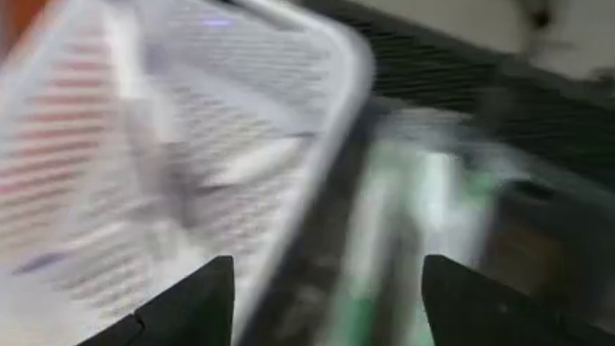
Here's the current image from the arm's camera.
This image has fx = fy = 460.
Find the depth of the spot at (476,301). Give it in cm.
8.2 cm

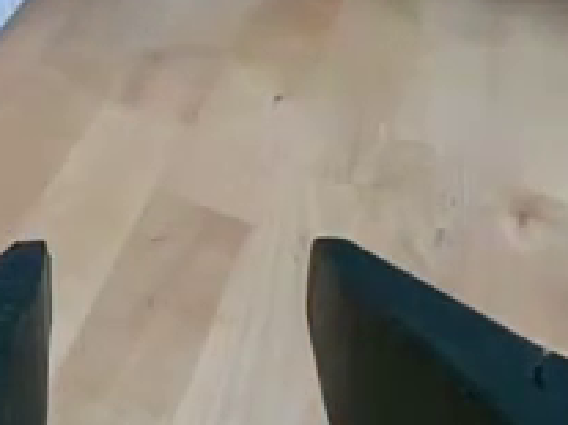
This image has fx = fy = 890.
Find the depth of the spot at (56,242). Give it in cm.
38.1 cm

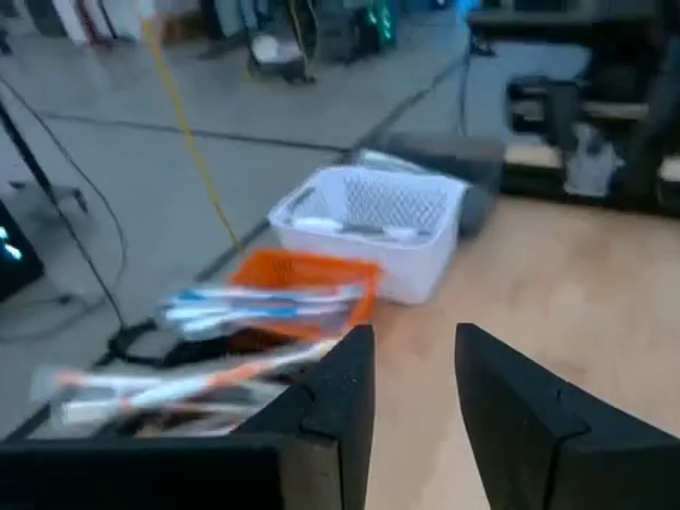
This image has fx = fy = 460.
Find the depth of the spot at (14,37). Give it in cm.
654.9 cm

